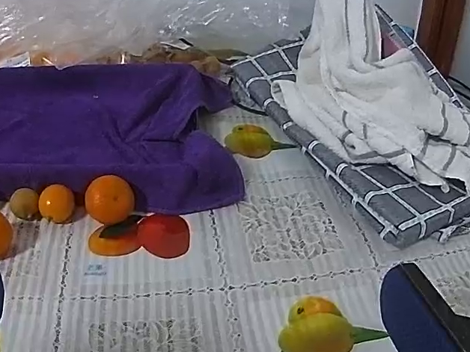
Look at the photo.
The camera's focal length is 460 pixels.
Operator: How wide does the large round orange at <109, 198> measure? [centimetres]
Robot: About 4.1cm.
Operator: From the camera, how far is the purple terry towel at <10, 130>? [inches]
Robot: About 19.5in.
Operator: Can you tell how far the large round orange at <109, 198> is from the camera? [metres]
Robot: About 0.373m.
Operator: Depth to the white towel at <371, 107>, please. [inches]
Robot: About 16.4in.
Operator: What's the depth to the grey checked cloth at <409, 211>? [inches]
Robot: About 13.9in.
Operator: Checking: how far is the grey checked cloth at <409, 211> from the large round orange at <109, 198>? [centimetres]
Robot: About 25.0cm.
